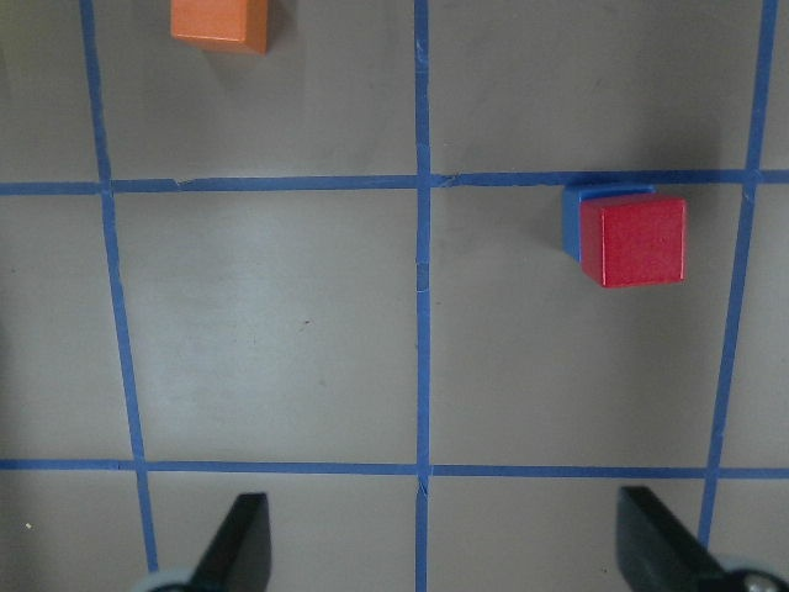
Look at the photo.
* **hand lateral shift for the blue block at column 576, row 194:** 10.8 centimetres to the right
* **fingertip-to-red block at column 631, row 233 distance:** 23.1 centimetres
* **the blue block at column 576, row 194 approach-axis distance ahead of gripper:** 23.3 centimetres
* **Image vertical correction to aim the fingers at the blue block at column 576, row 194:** up
